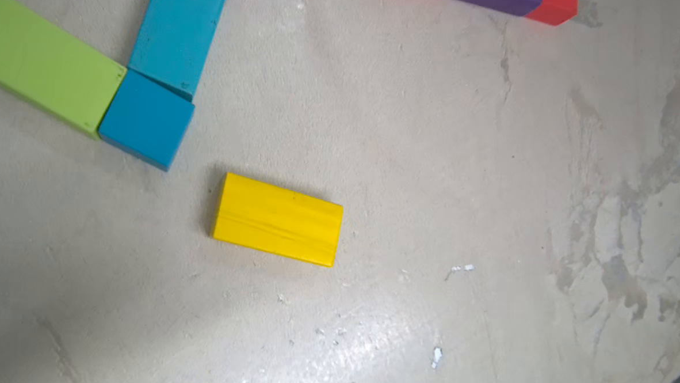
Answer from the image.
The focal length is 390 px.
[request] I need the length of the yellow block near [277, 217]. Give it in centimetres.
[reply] 5.8 centimetres
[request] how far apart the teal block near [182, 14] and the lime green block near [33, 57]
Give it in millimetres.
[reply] 61 millimetres
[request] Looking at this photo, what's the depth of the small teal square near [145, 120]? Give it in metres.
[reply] 0.160 metres
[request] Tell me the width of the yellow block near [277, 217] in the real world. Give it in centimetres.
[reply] 2.9 centimetres
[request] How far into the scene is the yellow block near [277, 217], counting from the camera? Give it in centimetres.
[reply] 17.7 centimetres
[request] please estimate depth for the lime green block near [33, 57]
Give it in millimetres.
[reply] 149 millimetres
